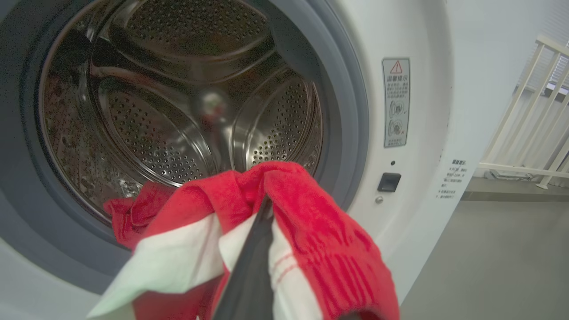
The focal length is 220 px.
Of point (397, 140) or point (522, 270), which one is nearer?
point (397, 140)

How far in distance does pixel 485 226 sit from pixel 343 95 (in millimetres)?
1566

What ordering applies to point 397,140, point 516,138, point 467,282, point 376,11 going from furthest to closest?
point 516,138 > point 467,282 > point 397,140 > point 376,11

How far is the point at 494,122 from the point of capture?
0.19 metres

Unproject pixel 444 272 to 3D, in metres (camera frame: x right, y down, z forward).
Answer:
(0.620, 0.393, 0.820)

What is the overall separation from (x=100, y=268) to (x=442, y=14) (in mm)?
371

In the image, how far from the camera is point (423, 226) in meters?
0.23

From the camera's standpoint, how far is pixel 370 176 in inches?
8.58

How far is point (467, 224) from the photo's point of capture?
46.89 inches

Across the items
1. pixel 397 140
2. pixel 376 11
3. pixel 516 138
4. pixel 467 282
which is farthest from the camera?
pixel 516 138

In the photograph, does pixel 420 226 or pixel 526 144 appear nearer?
pixel 420 226

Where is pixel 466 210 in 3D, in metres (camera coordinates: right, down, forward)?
(1.152, 0.250, 1.337)

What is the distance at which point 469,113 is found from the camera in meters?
0.18

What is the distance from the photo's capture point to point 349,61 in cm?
16.1

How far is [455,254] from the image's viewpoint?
93.8cm

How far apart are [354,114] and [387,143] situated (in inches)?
1.97

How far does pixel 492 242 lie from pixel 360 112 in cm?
141.0

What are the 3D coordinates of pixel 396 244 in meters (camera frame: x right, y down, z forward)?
(0.126, 0.084, 0.244)

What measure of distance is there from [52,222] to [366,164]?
0.31 m

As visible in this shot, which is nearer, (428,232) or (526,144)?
(428,232)

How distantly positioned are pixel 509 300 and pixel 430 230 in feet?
3.06

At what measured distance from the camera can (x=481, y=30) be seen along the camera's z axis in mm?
150

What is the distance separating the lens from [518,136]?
1.33 metres
